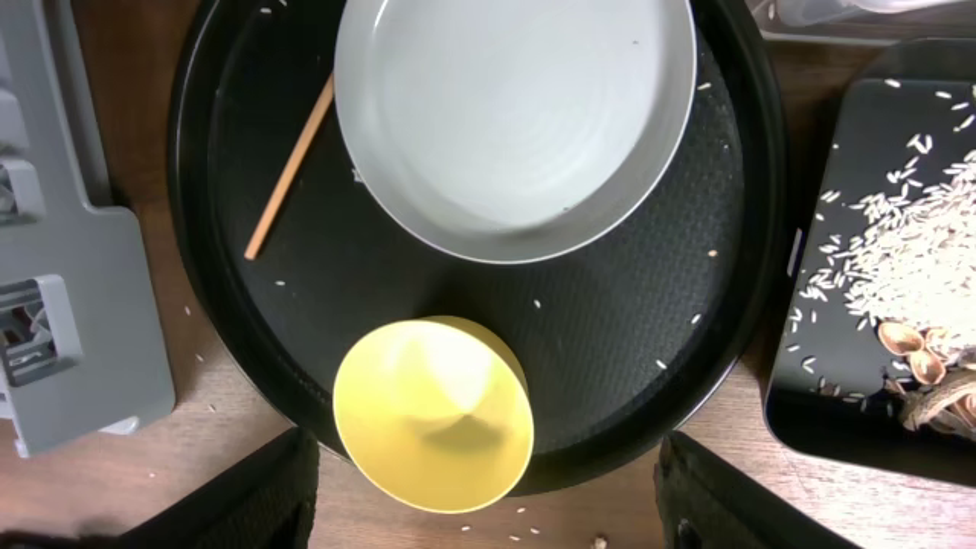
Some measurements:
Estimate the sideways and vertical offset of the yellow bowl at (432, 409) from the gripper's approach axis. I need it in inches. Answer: Left: 1.4 in, down: 5.7 in.
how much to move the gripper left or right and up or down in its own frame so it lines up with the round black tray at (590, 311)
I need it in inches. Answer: Right: 2.4 in, down: 2.7 in.
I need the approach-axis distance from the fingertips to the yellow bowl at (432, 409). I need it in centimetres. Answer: 18.6 cm.
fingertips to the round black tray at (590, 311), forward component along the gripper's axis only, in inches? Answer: 7.1 in.
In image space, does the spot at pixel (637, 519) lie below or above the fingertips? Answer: Below.
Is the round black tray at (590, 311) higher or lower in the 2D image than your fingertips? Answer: Higher.
